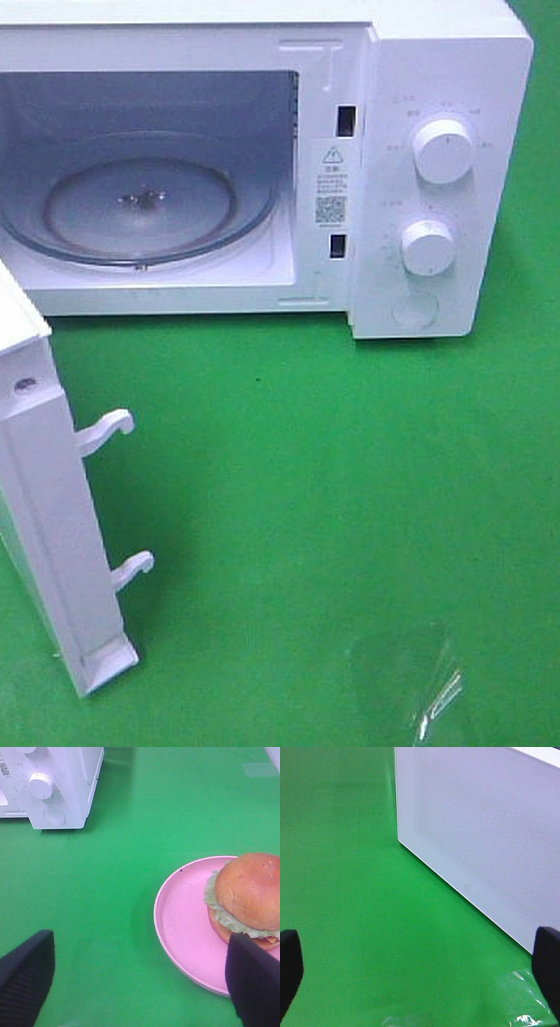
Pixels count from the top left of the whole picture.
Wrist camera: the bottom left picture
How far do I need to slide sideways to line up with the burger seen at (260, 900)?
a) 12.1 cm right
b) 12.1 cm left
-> a)
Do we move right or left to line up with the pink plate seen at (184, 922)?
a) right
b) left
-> a)
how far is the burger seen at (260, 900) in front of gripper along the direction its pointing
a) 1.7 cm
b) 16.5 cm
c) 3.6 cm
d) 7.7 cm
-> b)
